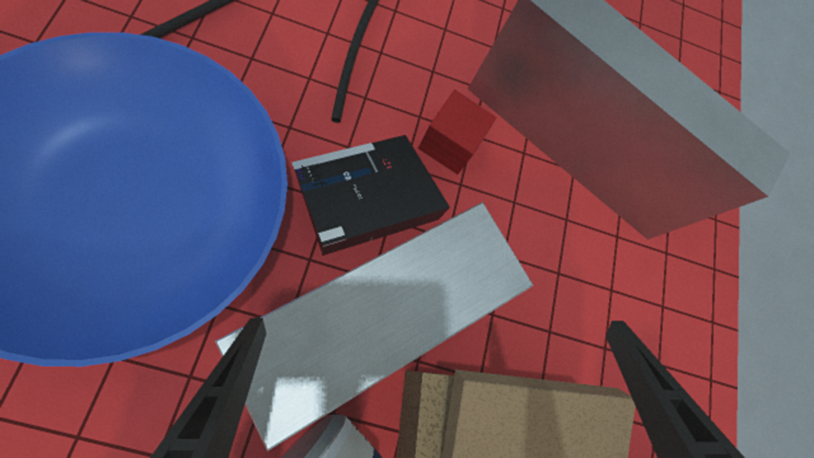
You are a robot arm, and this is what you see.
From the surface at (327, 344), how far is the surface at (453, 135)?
15.9 cm

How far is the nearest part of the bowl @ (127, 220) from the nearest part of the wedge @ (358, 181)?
2.2 cm

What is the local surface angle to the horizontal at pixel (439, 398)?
0 degrees

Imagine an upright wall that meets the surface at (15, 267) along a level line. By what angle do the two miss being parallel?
57 degrees

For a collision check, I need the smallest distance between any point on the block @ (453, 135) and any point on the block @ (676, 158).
2.8 cm

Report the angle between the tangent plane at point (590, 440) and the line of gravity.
73 degrees

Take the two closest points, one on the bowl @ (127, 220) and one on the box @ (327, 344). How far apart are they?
1.7 cm

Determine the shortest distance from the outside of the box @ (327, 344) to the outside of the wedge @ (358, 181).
1.5 cm

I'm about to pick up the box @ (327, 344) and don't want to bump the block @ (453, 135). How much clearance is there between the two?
5.3 cm

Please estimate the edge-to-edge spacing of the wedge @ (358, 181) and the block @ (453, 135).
0.5 cm

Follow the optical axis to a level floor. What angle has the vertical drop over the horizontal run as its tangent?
70 degrees

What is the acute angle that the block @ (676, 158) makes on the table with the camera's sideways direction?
39 degrees

